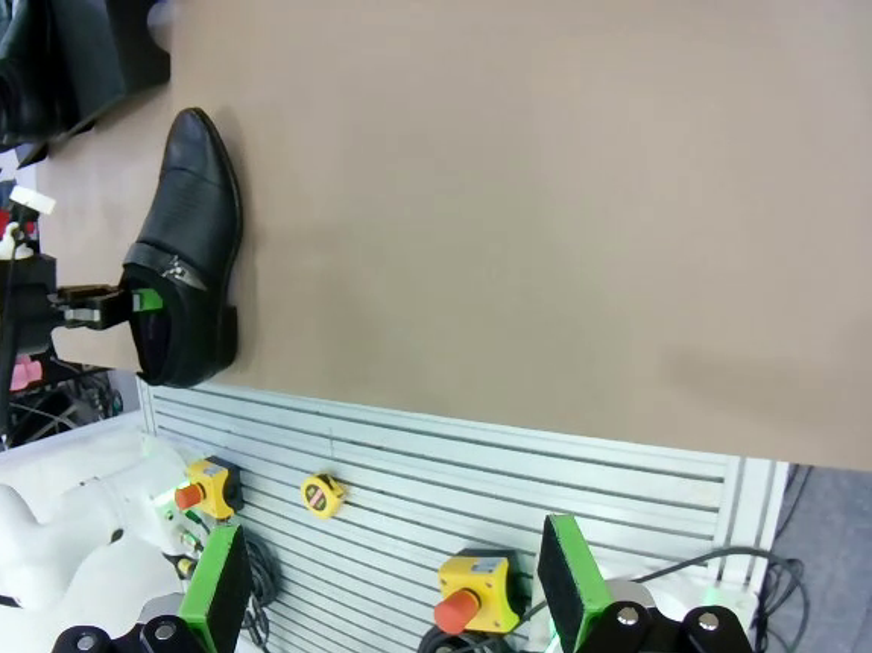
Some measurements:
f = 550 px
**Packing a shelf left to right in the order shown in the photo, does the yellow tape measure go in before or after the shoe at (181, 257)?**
after

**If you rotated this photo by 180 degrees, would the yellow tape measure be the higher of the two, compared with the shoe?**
yes

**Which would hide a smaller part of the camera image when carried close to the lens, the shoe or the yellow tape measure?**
the yellow tape measure

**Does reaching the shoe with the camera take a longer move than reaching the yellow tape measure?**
no

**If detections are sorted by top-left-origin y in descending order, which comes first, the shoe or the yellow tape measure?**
the yellow tape measure

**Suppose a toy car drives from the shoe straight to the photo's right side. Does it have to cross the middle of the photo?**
yes

